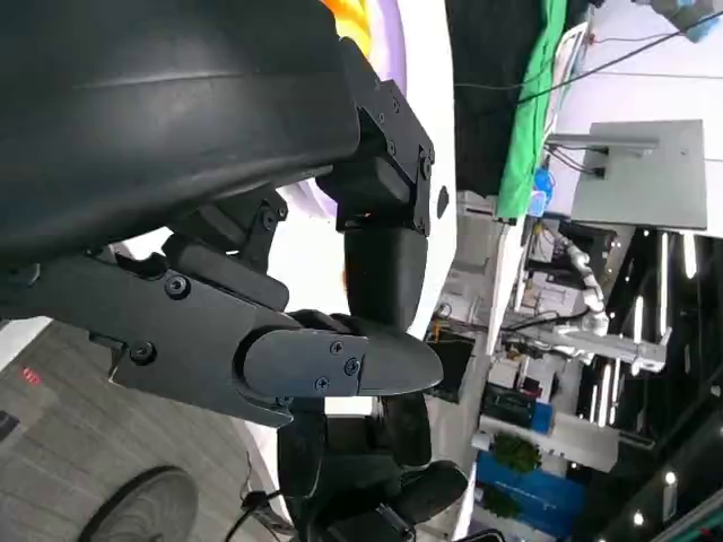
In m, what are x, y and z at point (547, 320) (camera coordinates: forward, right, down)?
(2.441, 0.988, 0.262)

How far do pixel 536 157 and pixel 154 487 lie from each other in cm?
122.0

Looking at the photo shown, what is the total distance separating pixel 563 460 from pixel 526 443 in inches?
15.03

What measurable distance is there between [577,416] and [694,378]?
3.565ft

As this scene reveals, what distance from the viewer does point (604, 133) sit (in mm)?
1428

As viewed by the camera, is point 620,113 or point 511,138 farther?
point 620,113

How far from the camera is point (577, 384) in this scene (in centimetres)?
453.8

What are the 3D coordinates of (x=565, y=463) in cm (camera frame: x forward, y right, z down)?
(439.0, 196.8, 190.8)

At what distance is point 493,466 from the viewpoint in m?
4.598

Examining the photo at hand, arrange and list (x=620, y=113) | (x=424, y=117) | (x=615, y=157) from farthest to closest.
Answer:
(x=620, y=113)
(x=615, y=157)
(x=424, y=117)

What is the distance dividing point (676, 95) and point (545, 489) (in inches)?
154.19

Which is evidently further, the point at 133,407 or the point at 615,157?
the point at 615,157

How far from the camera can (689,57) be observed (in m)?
1.713

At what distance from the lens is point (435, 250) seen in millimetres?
728

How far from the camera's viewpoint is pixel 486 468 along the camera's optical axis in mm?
4630

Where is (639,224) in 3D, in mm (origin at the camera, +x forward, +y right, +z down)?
(1249, 771, -138)

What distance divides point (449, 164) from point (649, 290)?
4252 millimetres

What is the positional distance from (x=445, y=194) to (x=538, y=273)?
6.895 ft

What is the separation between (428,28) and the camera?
50.7cm

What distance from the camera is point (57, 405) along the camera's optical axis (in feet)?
2.905

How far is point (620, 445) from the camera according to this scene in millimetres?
4185

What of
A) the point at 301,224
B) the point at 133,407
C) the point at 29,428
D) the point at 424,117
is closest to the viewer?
the point at 301,224

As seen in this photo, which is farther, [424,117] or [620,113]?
[620,113]
